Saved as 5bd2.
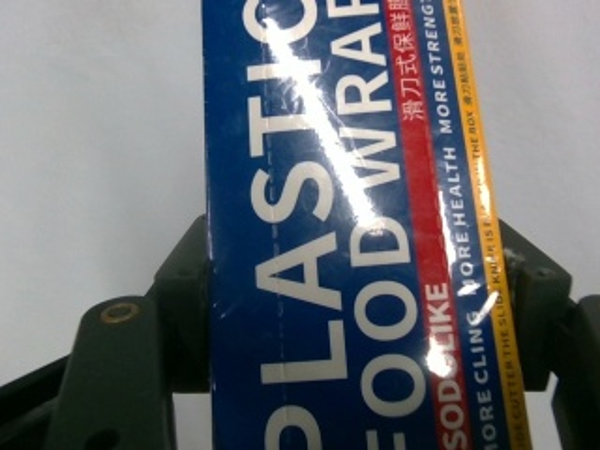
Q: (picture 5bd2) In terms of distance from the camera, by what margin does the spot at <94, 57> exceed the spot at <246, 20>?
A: Around 7.2 cm, I think.
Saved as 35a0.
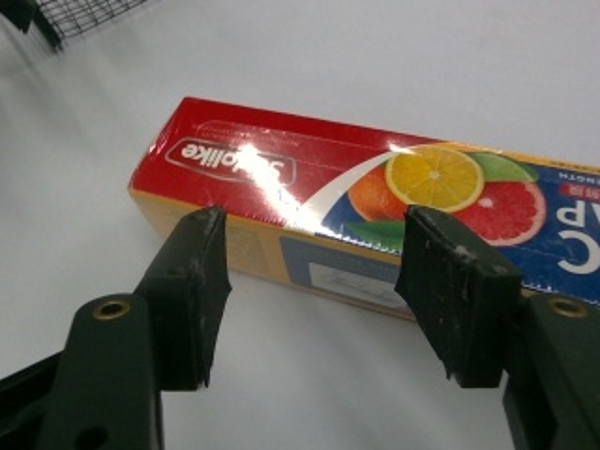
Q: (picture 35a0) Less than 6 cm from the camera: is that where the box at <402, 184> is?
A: no
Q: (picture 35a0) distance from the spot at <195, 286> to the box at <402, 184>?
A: ~9.5 cm
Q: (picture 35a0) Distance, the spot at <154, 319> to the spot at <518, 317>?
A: Approximately 6.6 cm.
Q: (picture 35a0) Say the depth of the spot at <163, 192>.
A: Close to 15.3 cm.
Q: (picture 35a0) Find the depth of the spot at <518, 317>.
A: 7.5 cm from the camera.
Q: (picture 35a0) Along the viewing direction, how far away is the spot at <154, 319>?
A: The spot at <154, 319> sits about 7.3 cm away.
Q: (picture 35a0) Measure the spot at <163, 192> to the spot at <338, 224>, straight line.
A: Around 6.7 cm.
